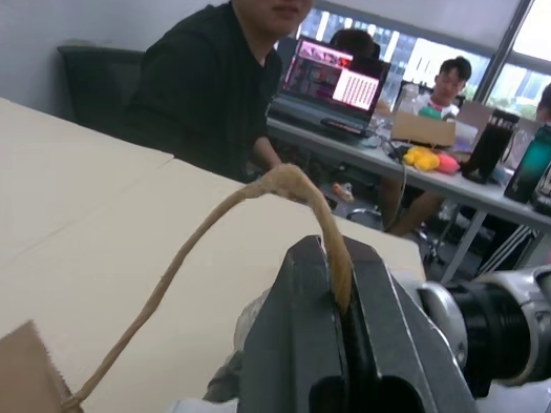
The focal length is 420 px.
Which is farther away in this picture, point [379, 80] or point [249, 35]? Answer: Between point [379, 80] and point [249, 35], the more distant from the lens is point [379, 80].
What's the camera depth reading for point [494, 306]? Measure in cm. Answer: The camera sees point [494, 306] at a depth of 25.3 cm.
How far does point [494, 306] sit from point [159, 98]? Measure in cm. Answer: Taking depth into account, point [159, 98] and point [494, 306] are 76.1 cm apart.
Point [520, 339] or point [462, 145]: which one is nearer the camera? Answer: The nearer to the camera, of point [520, 339] and point [462, 145], is point [520, 339].
how far away is point [249, 35] from point [239, 107]
Measure in cm. Answer: From point [239, 107] to point [249, 35] it is 15.3 cm.
How much distance separates the camera from point [159, 98]? Measure in cm. Answer: In camera coordinates, point [159, 98] has a depth of 85.2 cm.
